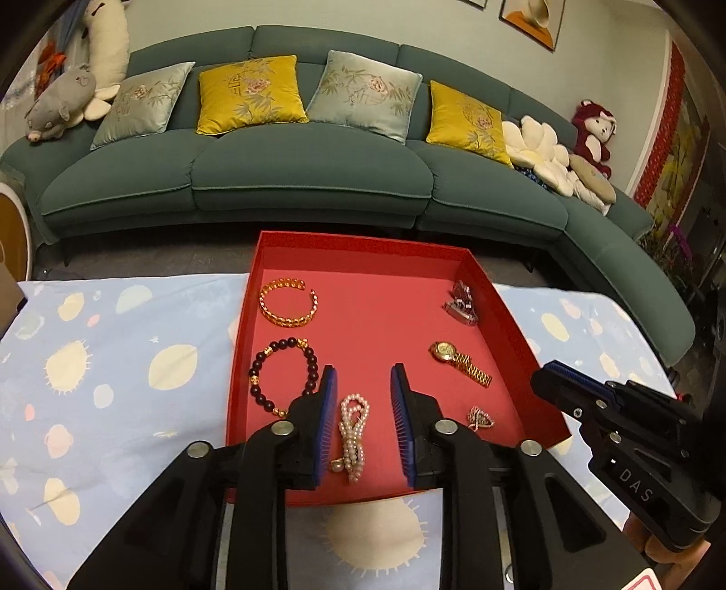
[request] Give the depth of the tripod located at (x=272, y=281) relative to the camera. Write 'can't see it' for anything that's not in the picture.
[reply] can't see it
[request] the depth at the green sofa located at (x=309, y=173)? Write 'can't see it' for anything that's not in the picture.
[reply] Close to 675 millimeters.
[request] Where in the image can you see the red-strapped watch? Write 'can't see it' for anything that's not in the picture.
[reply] can't see it
